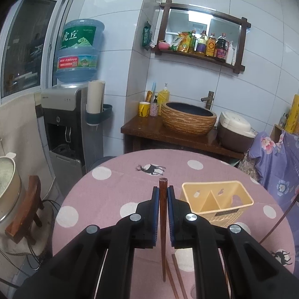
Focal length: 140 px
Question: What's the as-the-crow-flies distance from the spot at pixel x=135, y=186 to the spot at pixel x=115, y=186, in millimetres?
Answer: They're about 67 millimetres apart.

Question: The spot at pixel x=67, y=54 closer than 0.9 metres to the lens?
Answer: Yes

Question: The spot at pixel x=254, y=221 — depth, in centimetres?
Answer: About 31.7 centimetres.

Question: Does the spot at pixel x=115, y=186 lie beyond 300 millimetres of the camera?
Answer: Yes

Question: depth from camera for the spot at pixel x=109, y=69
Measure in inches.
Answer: Maybe 29.8 inches.

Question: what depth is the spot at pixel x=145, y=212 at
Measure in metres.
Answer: 0.083 metres or so.

